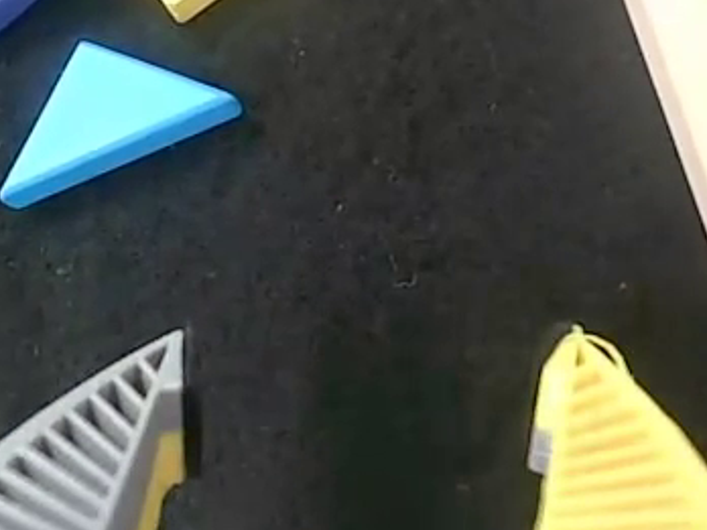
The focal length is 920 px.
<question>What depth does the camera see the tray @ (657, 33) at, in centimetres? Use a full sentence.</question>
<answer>Measured from the camera, the tray @ (657, 33) is 15.8 cm away.</answer>
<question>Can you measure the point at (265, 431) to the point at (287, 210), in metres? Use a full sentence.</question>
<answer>Measured point to point, the point at (265, 431) and the point at (287, 210) are 0.039 m apart.</answer>
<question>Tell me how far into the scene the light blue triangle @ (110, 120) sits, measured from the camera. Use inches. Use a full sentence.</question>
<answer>The light blue triangle @ (110, 120) is at a depth of 6.5 in.</answer>
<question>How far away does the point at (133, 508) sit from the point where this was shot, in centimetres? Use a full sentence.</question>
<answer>Along the camera's viewing axis, the point at (133, 508) is 10.0 cm out.</answer>
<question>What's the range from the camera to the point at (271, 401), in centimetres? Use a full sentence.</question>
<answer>The point at (271, 401) sits 15.9 cm from the camera.</answer>
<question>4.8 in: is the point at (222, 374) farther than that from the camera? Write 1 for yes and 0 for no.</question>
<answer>1</answer>
